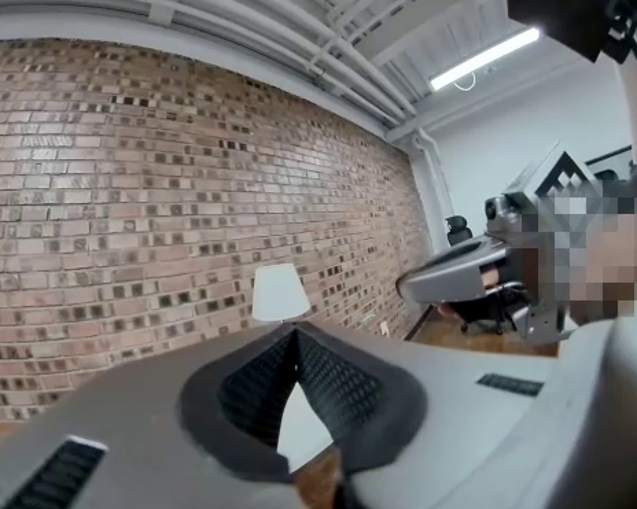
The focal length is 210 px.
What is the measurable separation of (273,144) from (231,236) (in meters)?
0.635

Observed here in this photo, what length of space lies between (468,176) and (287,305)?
290.3 centimetres

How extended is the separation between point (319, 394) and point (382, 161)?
7.997 ft

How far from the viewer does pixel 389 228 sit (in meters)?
1.984

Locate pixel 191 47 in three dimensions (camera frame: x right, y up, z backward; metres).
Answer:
(-0.711, 1.208, -0.694)

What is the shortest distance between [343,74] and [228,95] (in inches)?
39.36

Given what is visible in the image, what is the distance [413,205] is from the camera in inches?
104.38

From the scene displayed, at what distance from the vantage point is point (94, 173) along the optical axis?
458 millimetres

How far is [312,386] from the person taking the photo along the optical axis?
10.0 centimetres

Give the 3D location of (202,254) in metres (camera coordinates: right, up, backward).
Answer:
(-0.477, -0.012, -0.778)

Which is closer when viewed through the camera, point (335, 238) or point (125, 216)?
point (125, 216)

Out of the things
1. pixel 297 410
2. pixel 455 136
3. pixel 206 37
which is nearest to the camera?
pixel 297 410

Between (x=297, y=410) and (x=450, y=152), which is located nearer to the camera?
(x=297, y=410)

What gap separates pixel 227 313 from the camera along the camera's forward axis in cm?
83.6

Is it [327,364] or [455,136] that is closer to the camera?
[327,364]

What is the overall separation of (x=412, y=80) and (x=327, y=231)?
2.312 m

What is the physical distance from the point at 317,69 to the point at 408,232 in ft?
6.251

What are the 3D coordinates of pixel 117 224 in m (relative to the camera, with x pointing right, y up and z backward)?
(-0.724, 0.082, -0.537)

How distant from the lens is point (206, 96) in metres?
0.794

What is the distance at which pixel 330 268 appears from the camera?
132.0cm

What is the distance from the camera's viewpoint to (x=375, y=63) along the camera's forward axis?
4.354 ft

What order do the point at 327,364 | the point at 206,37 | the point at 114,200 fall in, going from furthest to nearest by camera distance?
1. the point at 206,37
2. the point at 114,200
3. the point at 327,364

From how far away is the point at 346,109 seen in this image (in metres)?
1.786
